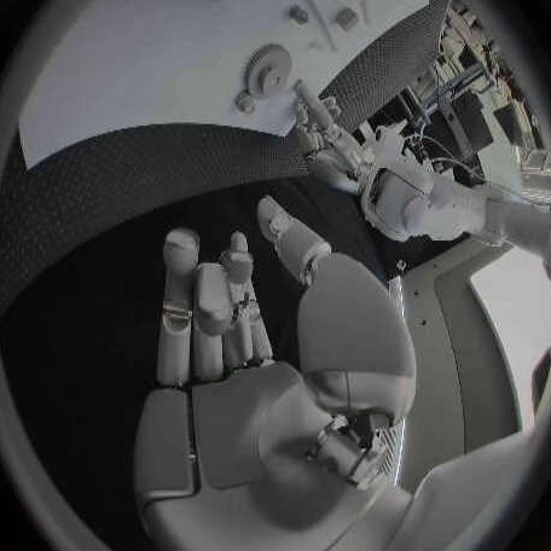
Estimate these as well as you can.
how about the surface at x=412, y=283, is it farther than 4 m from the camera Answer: No
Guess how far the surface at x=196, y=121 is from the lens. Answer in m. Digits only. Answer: 0.143
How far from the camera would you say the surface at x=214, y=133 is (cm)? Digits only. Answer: 18.1
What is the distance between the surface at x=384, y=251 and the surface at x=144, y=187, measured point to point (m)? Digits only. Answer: 2.975
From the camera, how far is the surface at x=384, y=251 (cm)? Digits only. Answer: 235.2
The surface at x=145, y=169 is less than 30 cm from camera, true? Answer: Yes
